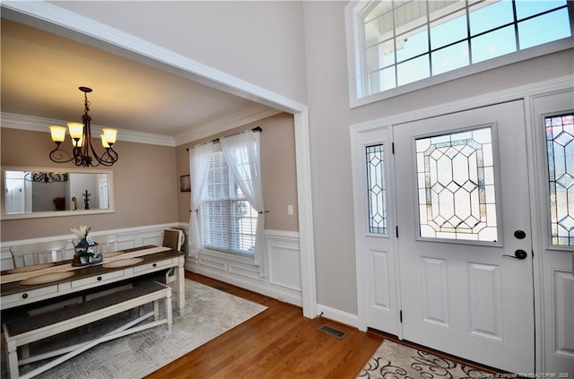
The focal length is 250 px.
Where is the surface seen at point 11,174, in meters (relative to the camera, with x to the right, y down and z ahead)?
(-3.73, -0.21, 3.37)

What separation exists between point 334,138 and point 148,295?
8.18 feet

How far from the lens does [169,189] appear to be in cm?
496

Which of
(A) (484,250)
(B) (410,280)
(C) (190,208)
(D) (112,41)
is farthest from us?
(C) (190,208)

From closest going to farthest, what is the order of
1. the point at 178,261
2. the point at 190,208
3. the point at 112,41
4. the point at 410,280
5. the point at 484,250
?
the point at 112,41, the point at 484,250, the point at 410,280, the point at 178,261, the point at 190,208

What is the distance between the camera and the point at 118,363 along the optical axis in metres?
2.14

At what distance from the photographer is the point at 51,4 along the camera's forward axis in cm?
127

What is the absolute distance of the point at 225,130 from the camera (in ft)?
13.1

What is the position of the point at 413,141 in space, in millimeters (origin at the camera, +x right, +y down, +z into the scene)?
(1106, -425, 2191)

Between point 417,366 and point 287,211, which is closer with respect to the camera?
point 417,366

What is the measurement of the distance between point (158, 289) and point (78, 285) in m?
0.67

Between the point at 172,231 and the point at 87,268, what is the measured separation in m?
1.21

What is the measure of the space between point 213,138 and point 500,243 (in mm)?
3906

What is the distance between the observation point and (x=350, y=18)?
255 centimetres

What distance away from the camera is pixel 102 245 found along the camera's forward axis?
332 cm

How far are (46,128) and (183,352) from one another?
12.5 ft

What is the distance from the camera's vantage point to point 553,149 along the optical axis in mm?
1659

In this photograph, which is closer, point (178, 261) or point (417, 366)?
point (417, 366)

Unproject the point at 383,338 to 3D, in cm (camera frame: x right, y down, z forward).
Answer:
(91, 141, 236)

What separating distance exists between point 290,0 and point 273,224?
8.74ft

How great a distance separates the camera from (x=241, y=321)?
281 centimetres

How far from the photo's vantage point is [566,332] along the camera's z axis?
5.37 feet

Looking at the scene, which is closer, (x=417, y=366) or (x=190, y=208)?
(x=417, y=366)
